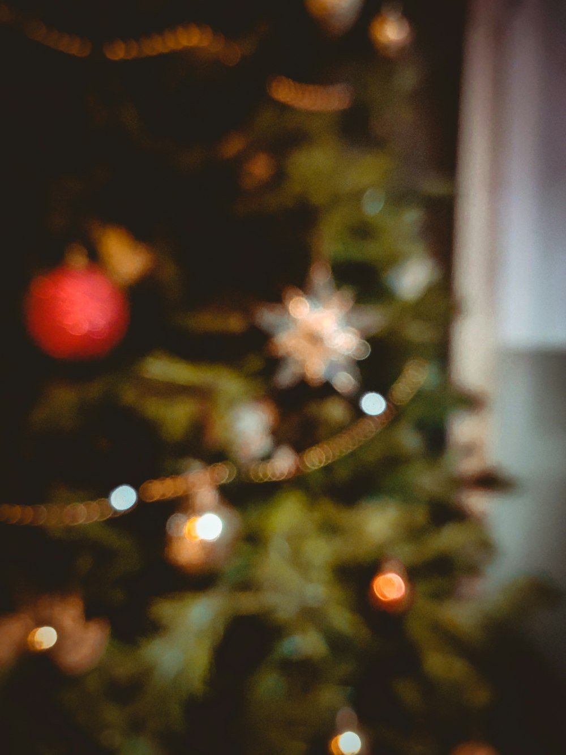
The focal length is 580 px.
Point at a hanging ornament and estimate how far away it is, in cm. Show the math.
Pixel: (318, 333)
Edges: (310, 270), (342, 392)
Size in pixels = √((342 - 310)² + (392 - 270)²) = 126 px
Physical size ≈ 10.5 cm
Distance from the camera = focal length × physical size / size in pixels = 580 × 10.5 / 126 = 48.3 cm
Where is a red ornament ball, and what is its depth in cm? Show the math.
Pixel: (76, 312)
Edges: (26, 302), (128, 323)
Size in pixels = √((128 - 26)² + (323 - 302)²) = 104 px
Physical size ≈ 7.1 cm
Distance from the camera = focal length × physical size / size in pixels = 580 × 7.1 / 104 = 39.6 cm
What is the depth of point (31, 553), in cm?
47.0
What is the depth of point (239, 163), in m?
0.48
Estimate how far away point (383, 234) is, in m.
0.52
